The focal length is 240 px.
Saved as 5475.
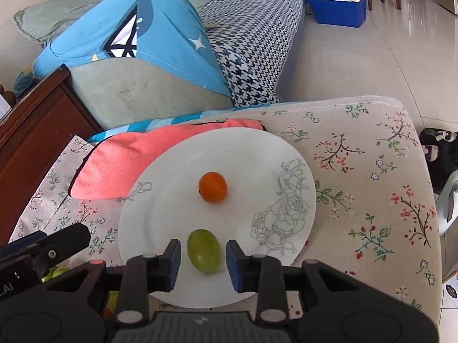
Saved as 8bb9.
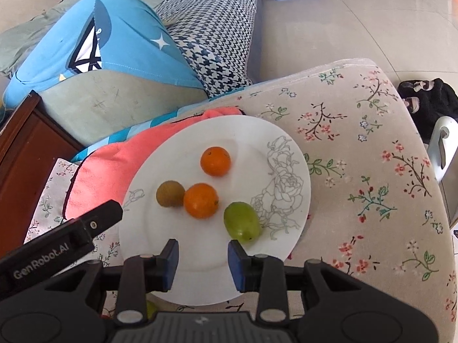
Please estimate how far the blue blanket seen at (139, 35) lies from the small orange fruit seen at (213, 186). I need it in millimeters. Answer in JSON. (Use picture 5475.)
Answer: {"answer_mm": 257}
